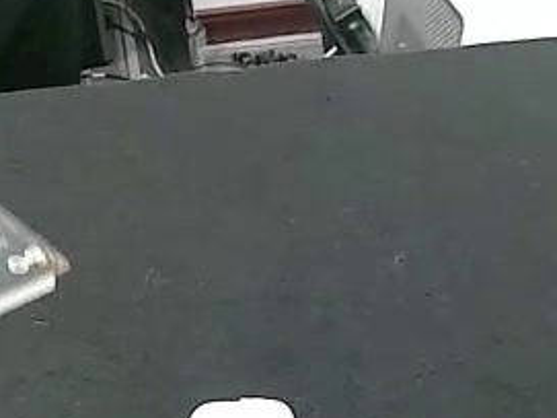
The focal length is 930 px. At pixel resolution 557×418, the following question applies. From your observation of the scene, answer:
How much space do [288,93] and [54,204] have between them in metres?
0.12

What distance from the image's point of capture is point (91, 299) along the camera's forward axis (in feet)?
1.17

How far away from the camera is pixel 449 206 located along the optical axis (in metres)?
0.38

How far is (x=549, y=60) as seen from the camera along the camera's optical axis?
455 millimetres

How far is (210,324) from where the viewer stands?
13.51 inches

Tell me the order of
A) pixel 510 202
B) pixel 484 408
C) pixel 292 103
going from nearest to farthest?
pixel 484 408, pixel 510 202, pixel 292 103

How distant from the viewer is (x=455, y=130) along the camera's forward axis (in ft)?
1.38

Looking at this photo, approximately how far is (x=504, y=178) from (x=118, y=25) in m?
1.36

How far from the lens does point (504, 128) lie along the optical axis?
16.49 inches

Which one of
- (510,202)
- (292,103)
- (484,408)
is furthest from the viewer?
(292,103)

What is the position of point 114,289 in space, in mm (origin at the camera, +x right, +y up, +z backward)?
(-63, -31, -359)

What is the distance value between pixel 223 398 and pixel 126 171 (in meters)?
0.13

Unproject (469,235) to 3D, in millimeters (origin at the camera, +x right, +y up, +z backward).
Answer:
(76, -11, -371)

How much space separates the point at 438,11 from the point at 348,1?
0.37 meters

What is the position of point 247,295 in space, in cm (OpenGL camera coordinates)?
(-1.2, -3.3, -35.3)

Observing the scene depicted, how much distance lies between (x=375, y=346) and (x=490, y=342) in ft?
0.14

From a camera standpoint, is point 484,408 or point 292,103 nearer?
point 484,408

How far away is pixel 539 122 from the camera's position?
0.42 metres

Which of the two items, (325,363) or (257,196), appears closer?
(325,363)

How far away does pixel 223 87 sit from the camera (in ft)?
1.48

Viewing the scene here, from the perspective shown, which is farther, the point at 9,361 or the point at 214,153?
the point at 214,153

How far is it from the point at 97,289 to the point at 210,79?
0.14 m

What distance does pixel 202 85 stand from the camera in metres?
0.45
